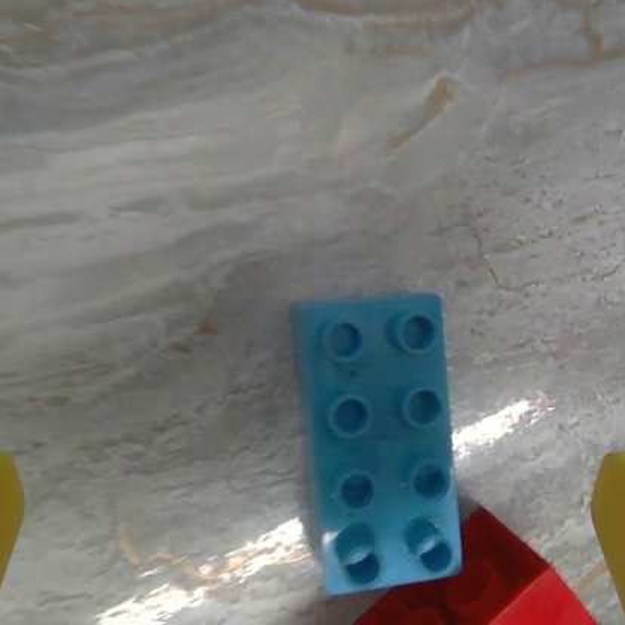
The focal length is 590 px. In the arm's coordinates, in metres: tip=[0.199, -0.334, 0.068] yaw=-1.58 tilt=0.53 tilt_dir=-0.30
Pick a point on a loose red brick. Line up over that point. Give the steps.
Loose red brick: pixel (486, 588)
Where the gripper would land: (269, 418)
Gap right in the image ≈ 0.045 m
Gap up in the image ≈ -0.035 m
Image right, in the arm's axes = (cos(yaw), sin(yaw)) = (cos(-1.58), sin(-1.58)) = (-0.009, -1.000)
Image up, in the arm's axes = (-sin(yaw), cos(yaw)) = (1.000, -0.009)
Move = gap right * image right + gap up * image up = 0.045 * (-0.009, -1.000) + (-0.035) * (1.000, -0.009) = (-0.035, -0.045) m
Target = tip + move = (0.199, -0.334) + (-0.035, -0.045) = (0.164, -0.379) m
Distance to move = sqrt((-0.035)^2 + (-0.045)^2) = 0.057 m
Lined up to begin with (within 0.02 m)? 0.057 >= 0.02, so no
